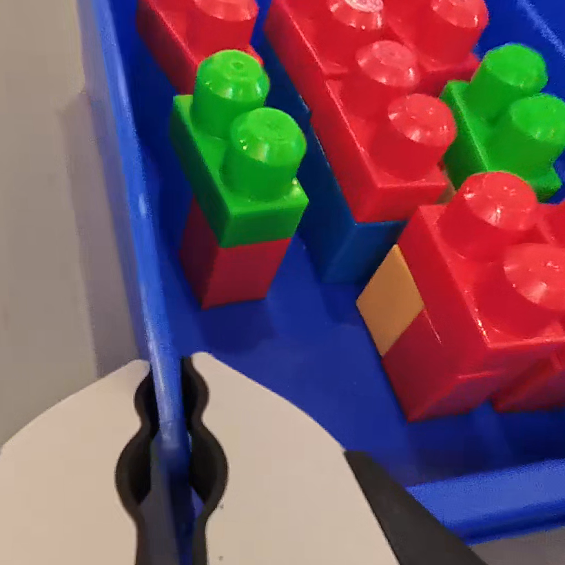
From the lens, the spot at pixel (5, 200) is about 0.26 m away.
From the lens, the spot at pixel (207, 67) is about 0.21 m away.
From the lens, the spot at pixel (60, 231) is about 0.25 m away.
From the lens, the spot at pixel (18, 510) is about 0.07 m away.
